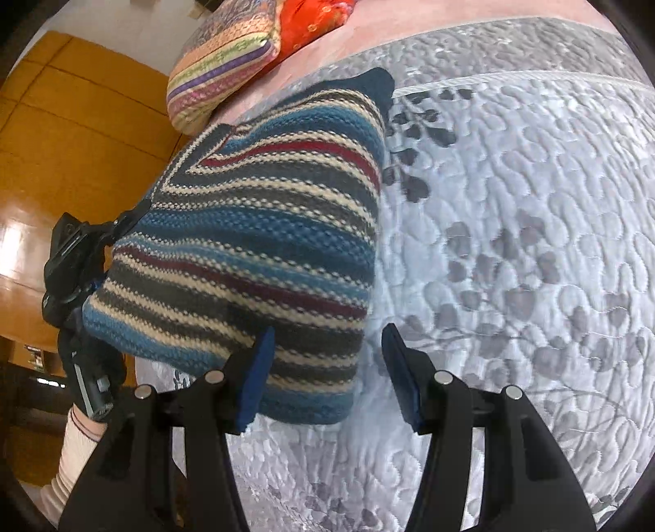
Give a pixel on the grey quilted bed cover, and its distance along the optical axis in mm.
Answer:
(512, 205), 139 mm

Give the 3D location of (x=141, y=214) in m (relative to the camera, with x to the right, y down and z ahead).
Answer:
(-0.165, -0.049, 0.173)

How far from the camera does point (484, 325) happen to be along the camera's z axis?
0.14 m

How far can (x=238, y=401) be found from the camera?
2.69 inches

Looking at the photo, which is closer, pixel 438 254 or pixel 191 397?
pixel 191 397

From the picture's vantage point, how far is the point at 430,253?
6.99 inches

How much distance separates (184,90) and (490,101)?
0.72m

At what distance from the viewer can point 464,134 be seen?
173 mm

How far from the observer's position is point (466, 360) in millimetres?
138

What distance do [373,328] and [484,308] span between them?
8.7 cm

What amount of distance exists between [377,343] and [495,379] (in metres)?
0.10

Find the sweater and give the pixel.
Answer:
(262, 229)

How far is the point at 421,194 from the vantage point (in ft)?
0.62

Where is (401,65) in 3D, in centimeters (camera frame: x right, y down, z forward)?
(9.5, -26.4, 23.6)

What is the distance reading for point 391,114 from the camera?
0.23m

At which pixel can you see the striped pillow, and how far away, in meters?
[221, 66], 0.394 meters

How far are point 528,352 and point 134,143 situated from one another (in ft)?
7.07

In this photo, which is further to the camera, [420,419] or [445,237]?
[445,237]

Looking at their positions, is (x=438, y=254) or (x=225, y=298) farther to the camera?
(x=438, y=254)

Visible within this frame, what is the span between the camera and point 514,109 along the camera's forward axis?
0.468 ft
